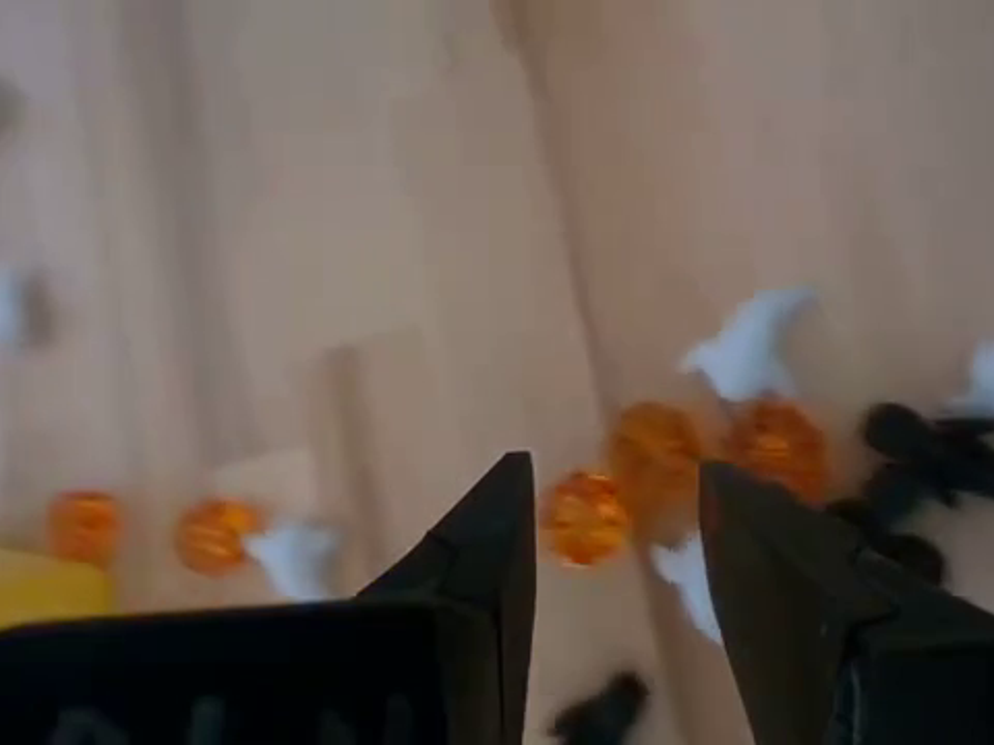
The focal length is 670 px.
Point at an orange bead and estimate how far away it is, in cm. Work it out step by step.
Position in the image: (212, 528)
Edges: (199, 570), (233, 502)
Span in the image = √((233 - 199)² + (570 - 502)²) = 76 px
Real span ≈ 2.2 cm
Distance = focal length × real span / span in the image = 670 × 2.2 / 76 = 19.4 cm
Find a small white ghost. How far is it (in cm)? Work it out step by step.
Position in the image: (738, 361)
Edges: (733, 401), (752, 299)
Span in the image = √((752 - 733)² + (401 - 299)²) = 104 px
Real span ≈ 2.5 cm
Distance = focal length × real span / span in the image = 670 × 2.5 / 104 = 16.1 cm
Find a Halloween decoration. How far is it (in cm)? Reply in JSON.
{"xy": [614, 710], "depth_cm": 15.9}
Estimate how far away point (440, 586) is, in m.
0.063
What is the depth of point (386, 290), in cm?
19.4
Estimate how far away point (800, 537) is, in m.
0.079
